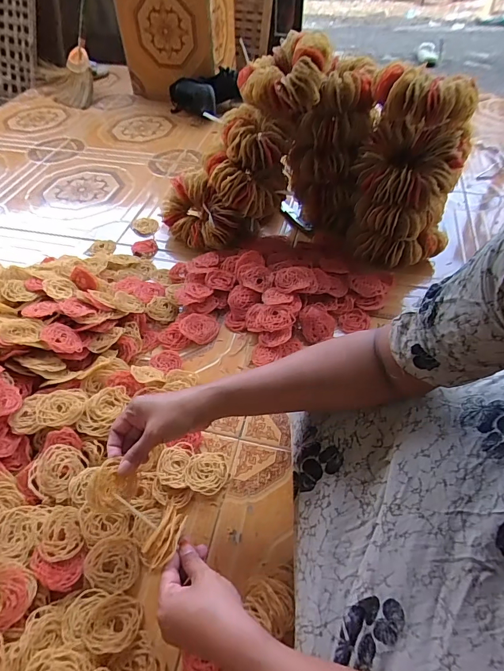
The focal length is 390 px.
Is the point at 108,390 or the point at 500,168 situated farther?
the point at 500,168

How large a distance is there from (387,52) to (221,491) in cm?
267.4

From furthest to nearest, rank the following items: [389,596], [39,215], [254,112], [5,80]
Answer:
1. [5,80]
2. [39,215]
3. [254,112]
4. [389,596]

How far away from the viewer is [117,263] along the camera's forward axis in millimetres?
826

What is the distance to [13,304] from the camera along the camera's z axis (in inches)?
25.97

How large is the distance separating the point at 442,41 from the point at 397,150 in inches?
78.65

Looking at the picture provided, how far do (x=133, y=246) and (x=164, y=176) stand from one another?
13.18 inches

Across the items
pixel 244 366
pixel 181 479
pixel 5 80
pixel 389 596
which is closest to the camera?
pixel 389 596

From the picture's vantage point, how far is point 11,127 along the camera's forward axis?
1.362 meters

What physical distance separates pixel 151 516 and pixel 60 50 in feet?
7.095

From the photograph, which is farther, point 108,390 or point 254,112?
point 254,112

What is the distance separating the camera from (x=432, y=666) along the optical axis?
1.070ft

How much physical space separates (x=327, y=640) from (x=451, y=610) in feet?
0.390

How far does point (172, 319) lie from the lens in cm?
73.8

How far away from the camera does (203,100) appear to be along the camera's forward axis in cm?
125.1

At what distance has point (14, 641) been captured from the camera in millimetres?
388

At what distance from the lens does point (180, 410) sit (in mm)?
442

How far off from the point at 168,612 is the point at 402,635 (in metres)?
0.211

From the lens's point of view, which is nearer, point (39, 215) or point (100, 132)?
point (39, 215)

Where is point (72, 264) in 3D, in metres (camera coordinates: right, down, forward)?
(-0.356, -0.141, 0.773)

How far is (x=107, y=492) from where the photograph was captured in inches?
17.06

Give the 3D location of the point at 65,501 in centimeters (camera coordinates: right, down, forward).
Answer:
(-23.7, 21.1, 49.6)

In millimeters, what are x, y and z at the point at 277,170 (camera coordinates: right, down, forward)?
(51, -334, 787)
